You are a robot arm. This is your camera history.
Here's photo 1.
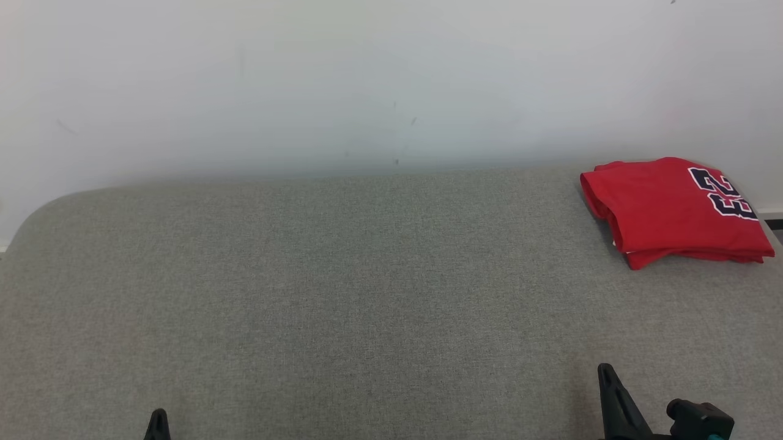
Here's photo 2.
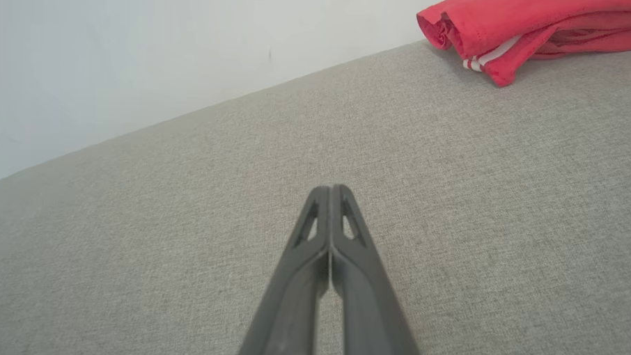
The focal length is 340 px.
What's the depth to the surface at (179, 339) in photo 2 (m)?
0.186m
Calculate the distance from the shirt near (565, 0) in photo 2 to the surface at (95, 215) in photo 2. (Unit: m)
0.413m
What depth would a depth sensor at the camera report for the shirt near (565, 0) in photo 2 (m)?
0.242m
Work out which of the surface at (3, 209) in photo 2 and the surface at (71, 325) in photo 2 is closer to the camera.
the surface at (71, 325) in photo 2
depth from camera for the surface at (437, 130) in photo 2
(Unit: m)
0.248m
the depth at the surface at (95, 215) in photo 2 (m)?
0.302m
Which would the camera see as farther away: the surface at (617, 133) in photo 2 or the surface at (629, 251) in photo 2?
the surface at (617, 133) in photo 2
